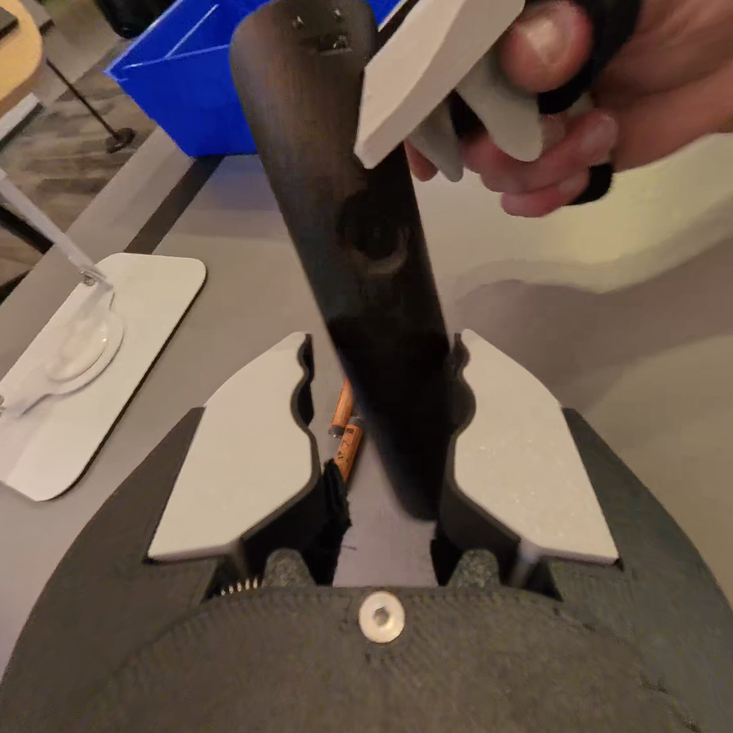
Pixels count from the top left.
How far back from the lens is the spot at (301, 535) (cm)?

7.3

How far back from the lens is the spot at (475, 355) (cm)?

10.8

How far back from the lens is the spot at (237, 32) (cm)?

9.4

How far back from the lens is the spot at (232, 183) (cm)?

41.0

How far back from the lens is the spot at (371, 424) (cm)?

13.3

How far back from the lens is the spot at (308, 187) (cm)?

10.1

